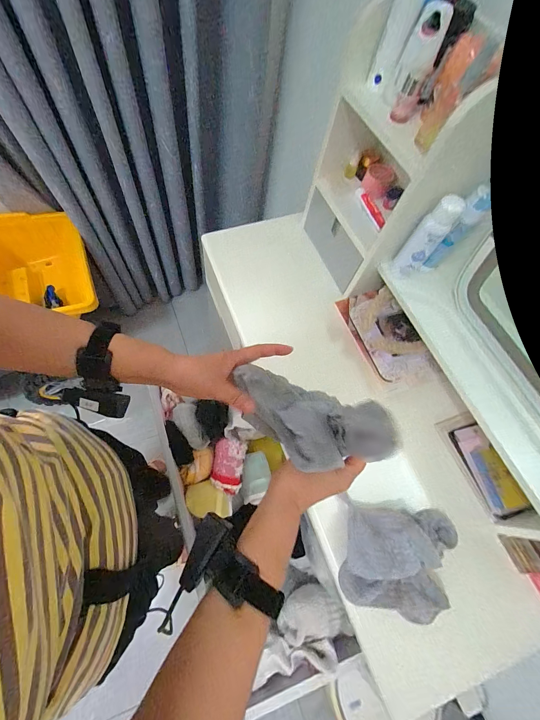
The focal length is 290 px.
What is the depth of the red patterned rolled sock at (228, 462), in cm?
56.5
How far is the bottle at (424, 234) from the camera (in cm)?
48.2
